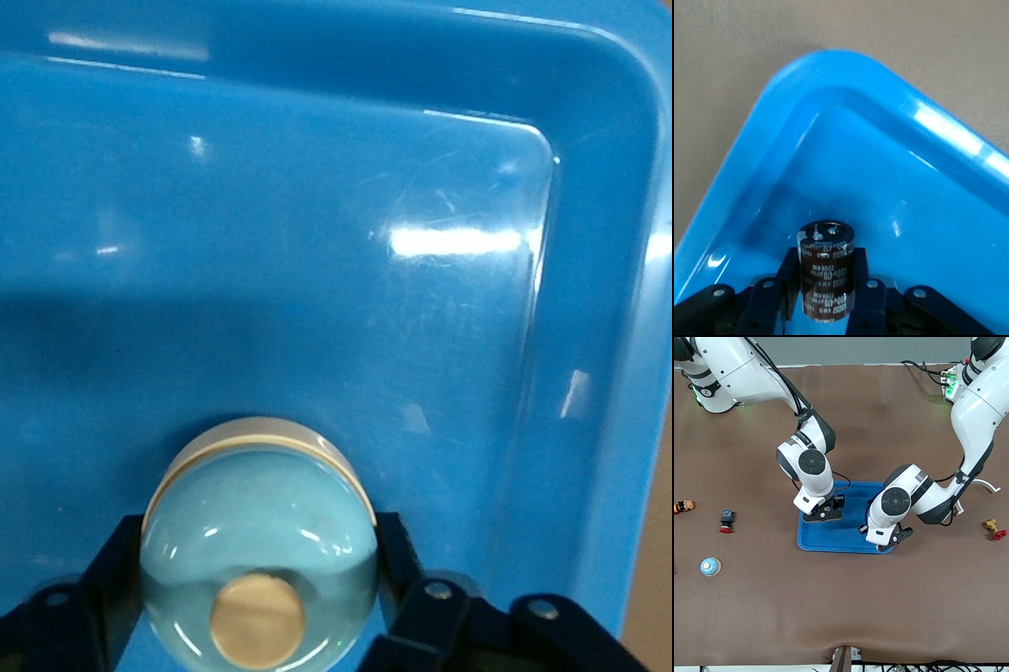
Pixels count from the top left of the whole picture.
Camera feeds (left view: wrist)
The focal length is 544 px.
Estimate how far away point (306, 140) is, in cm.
15.3
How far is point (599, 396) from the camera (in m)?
0.13
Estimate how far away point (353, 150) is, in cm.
15.3
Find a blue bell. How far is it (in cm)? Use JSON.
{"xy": [259, 553], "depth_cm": 11.4}
